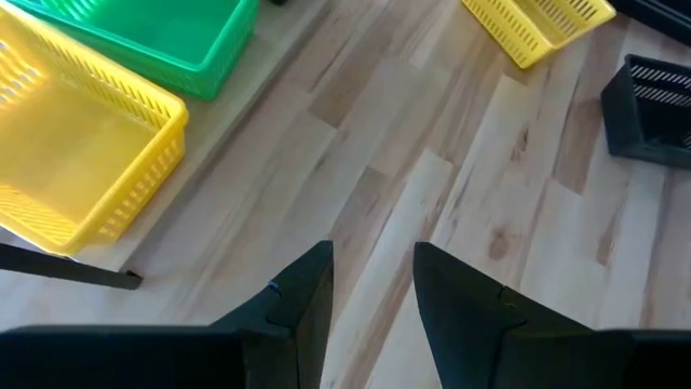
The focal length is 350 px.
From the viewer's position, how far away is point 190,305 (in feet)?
0.957

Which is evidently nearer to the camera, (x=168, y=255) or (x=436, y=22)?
(x=168, y=255)

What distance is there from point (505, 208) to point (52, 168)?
15.72 inches

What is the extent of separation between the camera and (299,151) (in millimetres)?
349

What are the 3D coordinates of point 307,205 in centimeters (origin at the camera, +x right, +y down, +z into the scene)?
(-3.9, 0.8, 33.3)

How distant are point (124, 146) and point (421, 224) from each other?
265 mm

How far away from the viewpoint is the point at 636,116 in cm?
37.0

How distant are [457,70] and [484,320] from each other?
0.401 meters

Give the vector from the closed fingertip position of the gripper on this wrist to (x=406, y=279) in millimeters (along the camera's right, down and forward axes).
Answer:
(44, 57, 217)

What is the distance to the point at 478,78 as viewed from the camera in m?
0.412

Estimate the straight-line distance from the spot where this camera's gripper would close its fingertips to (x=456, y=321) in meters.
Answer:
0.037

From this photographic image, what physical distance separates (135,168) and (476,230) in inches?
11.75

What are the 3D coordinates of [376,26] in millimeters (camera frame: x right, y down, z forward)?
(34, -204, 414)

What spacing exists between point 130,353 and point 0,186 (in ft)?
1.002

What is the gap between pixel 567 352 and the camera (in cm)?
4.5

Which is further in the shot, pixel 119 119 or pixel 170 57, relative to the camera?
pixel 119 119

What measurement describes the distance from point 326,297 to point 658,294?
0.435 meters

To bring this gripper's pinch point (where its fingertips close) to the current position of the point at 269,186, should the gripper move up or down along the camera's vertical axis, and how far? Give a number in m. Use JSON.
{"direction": "up", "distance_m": 0.030}

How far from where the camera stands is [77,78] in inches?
10.37

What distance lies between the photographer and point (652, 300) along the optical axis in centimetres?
35.7

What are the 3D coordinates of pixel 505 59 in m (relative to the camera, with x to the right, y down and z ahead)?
(0.194, -0.170, 0.428)

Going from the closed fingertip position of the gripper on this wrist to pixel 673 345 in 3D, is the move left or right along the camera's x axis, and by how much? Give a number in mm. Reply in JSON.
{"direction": "right", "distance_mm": 24}

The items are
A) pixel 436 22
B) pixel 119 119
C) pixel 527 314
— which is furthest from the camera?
pixel 436 22

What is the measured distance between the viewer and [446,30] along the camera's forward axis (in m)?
0.428

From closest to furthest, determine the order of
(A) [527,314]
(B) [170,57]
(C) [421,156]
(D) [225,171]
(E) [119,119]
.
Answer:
(A) [527,314]
(B) [170,57]
(E) [119,119]
(D) [225,171]
(C) [421,156]

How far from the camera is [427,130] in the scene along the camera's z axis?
0.379m

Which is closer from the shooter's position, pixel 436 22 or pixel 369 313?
pixel 369 313
